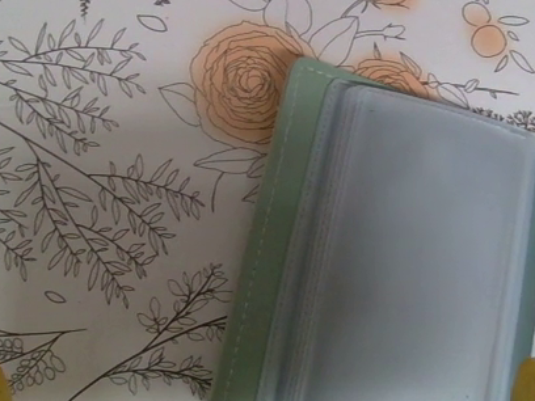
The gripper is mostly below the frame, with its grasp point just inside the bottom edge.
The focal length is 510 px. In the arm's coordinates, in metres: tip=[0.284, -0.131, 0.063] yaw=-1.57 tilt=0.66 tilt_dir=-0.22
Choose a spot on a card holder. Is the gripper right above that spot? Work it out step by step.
Card holder: pixel (394, 262)
Going straight down, the gripper lands at: (234, 357)
Offset right in the picture ≈ 0.044 m
Offset up in the picture ≈ 0.024 m
Picture right, in the arm's axes = (cos(yaw), sin(yaw)) = (cos(-1.57), sin(-1.57)) = (0.001, -1.000)
Picture up, in the arm's axes = (-sin(yaw), cos(yaw)) = (1.000, 0.001)
Move = offset right * picture right + offset up * picture up = 0.044 * (0.001, -1.000) + 0.024 * (1.000, 0.001) = (0.024, -0.044) m
Target = tip + move = (0.284, -0.131) + (0.024, -0.044) = (0.308, -0.175) m
Length of the move = sqrt(0.024^2 + (-0.044)^2) = 0.050 m
Lined up (within 0.02 m)? 0.050 >= 0.02, so no
